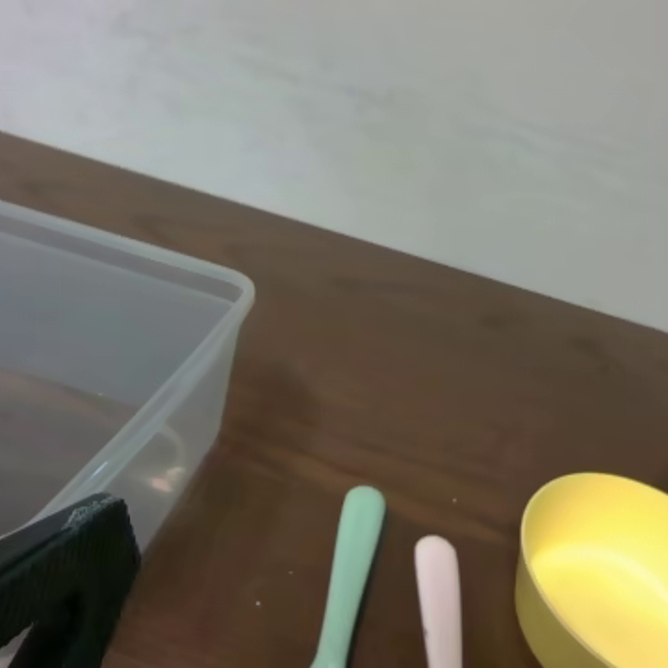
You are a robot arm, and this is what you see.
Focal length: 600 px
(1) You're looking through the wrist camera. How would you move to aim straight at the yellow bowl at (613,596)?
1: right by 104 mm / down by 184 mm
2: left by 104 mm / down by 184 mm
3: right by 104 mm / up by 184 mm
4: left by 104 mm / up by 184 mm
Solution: 1
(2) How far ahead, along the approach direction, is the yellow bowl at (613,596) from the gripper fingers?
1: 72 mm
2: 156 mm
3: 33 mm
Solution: 2
